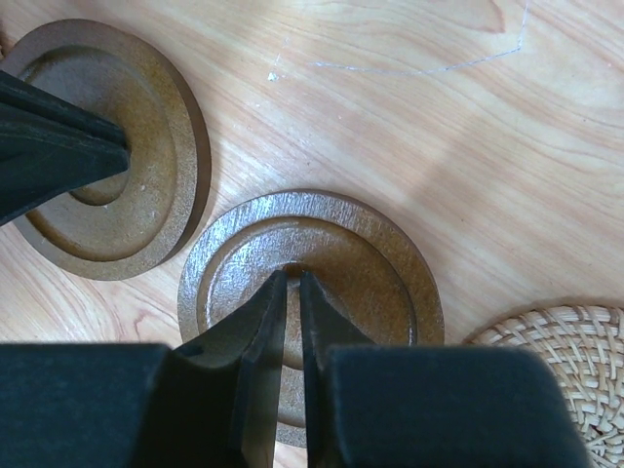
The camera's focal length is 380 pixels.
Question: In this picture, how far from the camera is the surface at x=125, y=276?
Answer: 16.8 cm.

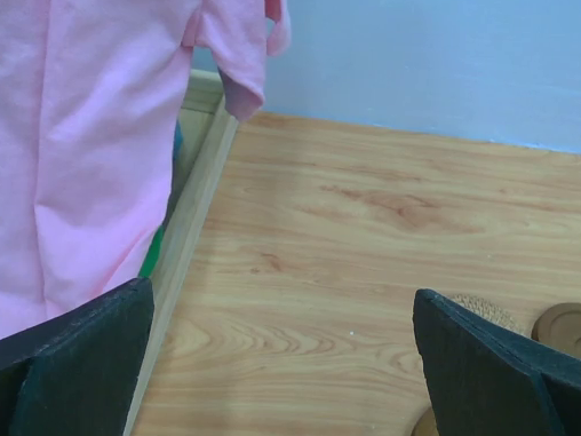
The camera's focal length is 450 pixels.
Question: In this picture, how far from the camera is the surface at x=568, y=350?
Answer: 37.9 cm.

